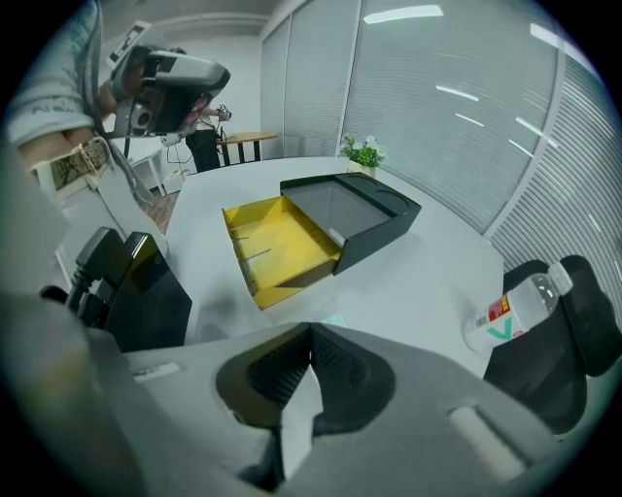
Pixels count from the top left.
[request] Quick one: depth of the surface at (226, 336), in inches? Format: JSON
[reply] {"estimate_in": 6.1}
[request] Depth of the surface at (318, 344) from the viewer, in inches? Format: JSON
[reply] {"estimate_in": 3.6}
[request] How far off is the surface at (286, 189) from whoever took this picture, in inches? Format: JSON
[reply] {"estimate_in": 11.6}
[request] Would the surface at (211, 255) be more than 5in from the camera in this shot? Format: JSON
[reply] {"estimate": true}
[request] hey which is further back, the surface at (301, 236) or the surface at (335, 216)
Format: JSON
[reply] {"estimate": "surface at (301, 236)"}
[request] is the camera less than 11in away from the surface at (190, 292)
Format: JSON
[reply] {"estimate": true}
